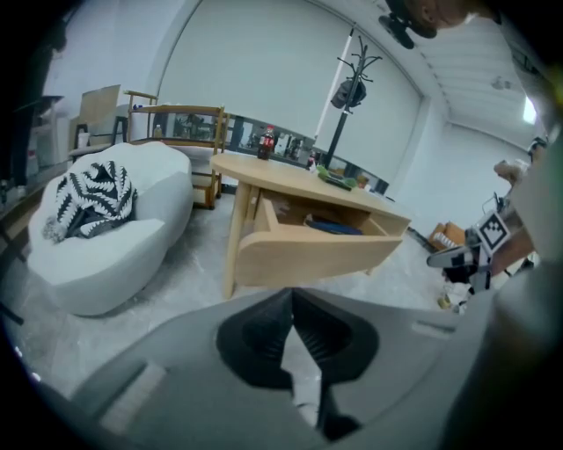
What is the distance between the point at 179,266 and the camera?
0.458m

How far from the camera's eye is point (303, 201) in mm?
464

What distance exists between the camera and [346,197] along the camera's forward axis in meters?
0.331

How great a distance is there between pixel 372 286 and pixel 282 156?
156.5 centimetres

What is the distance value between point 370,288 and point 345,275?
7.20 inches

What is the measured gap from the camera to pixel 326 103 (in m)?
1.164

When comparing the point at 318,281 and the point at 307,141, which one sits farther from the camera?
the point at 307,141

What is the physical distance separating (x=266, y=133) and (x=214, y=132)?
1087 millimetres

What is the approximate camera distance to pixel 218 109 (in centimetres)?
57.7

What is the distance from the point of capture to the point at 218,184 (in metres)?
1.041

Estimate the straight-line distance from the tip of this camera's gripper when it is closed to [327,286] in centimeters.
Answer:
61.7

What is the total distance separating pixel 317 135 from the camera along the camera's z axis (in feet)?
4.448

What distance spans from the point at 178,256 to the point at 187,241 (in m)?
0.110

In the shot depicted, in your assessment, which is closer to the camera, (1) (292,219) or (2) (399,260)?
(1) (292,219)

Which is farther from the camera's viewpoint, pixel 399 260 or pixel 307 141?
pixel 307 141

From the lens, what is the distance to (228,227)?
798 millimetres

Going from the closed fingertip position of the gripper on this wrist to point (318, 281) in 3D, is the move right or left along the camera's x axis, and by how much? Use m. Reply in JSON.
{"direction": "right", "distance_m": 0.140}

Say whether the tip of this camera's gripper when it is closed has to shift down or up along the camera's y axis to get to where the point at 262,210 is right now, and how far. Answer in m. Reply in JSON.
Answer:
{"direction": "up", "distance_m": 0.072}

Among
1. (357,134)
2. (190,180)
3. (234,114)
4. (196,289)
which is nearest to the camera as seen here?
(196,289)

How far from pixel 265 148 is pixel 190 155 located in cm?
91.0

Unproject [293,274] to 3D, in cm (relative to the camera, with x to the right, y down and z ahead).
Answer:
(0.8, 9.9, 22.7)

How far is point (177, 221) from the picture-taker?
0.388 meters

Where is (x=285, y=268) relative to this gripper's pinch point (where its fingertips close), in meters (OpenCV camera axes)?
(-0.014, 0.026, 0.097)

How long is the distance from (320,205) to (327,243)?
31.9 cm

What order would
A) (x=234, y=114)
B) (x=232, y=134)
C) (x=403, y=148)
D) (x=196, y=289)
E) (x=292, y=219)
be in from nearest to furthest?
(x=292, y=219), (x=196, y=289), (x=234, y=114), (x=232, y=134), (x=403, y=148)

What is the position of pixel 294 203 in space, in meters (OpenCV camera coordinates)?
(0.018, -0.056, 0.450)

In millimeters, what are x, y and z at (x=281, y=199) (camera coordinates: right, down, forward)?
(-25, -65, 413)
